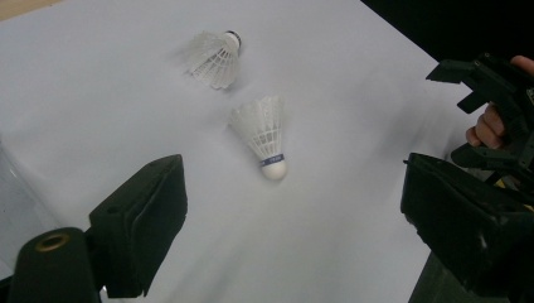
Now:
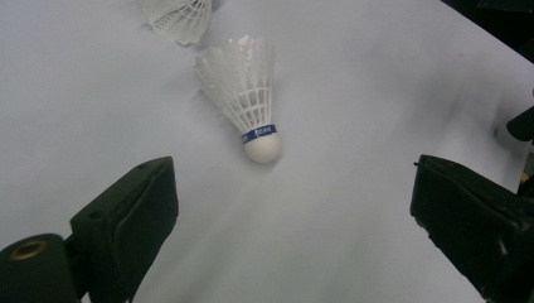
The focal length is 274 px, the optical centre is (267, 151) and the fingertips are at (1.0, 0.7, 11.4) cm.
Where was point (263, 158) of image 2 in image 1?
[274, 176]
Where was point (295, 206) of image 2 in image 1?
[295, 210]
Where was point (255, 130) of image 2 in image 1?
[270, 158]
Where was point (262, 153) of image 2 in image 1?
[274, 173]
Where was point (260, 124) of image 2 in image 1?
[273, 154]
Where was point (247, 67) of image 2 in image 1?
[266, 117]
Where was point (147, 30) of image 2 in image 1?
[189, 77]
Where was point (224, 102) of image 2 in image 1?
[249, 139]
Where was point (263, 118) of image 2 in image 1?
[276, 149]
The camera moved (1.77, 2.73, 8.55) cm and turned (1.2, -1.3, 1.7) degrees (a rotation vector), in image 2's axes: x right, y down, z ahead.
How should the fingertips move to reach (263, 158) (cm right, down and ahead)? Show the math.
Same point in image 1: (274, 176)
Lens distortion: small
Corrected for the turn = (274, 176) rotated by (-1.2, 1.3, -1.7) degrees = (281, 182)
Shift in y = 182 - 158 = 24 px
Pixels from centre = 182 - 151 = 31 px
Depth = (focal length · move down - pixels from centre · move ahead) / shift = (274 · 2.73 - 31 · 8.55) / 24 = (748.02 - 265.05) / 24 = 482.97 / 24 = 20.1 cm
Right of the camera = (x - centre x) · depth / focal length = (263 - 267) · 20.1 / 274 = -0.3 cm
Down from the camera = (y - centre y) · depth / focal length = (158 - 151) · 20.1 / 274 = 0.5 cm
From the fingertips = (right, down, depth) - fingertips = (-0.3, 0.5, 20.1) - (1.0, 0.7, 11.4) = (-1.3, -0.2, 8.7) cm
Between the fingers? no
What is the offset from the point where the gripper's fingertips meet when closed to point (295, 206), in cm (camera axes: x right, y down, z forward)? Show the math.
Same point in image 1: (295, 210)
Lens distortion: small
Corrected for the turn = (295, 210) rotated by (-1.2, 1.3, -1.7) degrees = (303, 215)
Shift in y = 215 - 206 = 9 px, too small to triangulate
Estimated depth ≈ 19.5 cm
Right of the camera = (x - centre x) · depth / focal length = (295 - 267) · 19.5 / 274 = 2.0 cm
Down from the camera = (y - centre y) · depth / focal length = (206 - 151) · 19.5 / 274 = 3.9 cm
From the fingertips = (right, down, depth) - fingertips = (2.0, 3.9, 19.5) - (1.0, 0.7, 11.4) = (1.0, 3.2, 8.1) cm
Between the fingers? no
